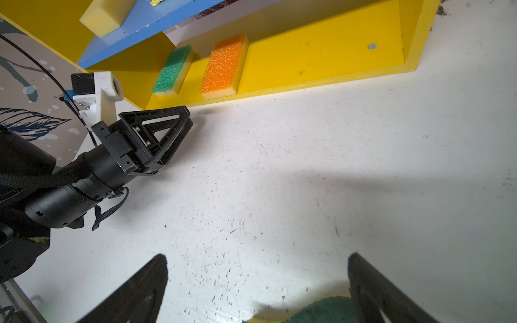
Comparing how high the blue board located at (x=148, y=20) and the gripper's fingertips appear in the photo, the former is higher.
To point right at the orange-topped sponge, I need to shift 5.8 centimetres left and 6.3 centimetres up.
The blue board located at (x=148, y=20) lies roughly 28.1 centimetres from the fingertips.
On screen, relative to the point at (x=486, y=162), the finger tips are lower.
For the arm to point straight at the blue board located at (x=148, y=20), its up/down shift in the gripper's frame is 12.9 centimetres up.
